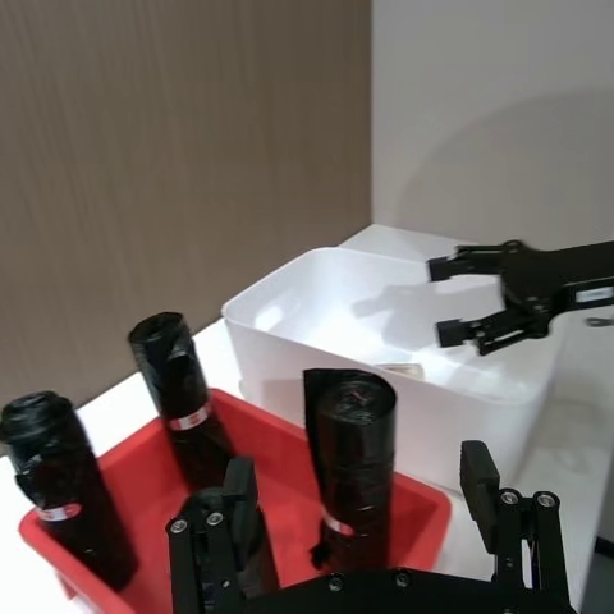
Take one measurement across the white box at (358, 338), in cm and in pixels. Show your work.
Actual size ≈ 29.6 cm
Endpoints: (242, 292), (538, 411)
Apparent size = √((538 - 242)² + (411 - 292)²) = 319 px
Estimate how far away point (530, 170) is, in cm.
80.7
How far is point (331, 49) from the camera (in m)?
0.770
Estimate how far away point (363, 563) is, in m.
0.329
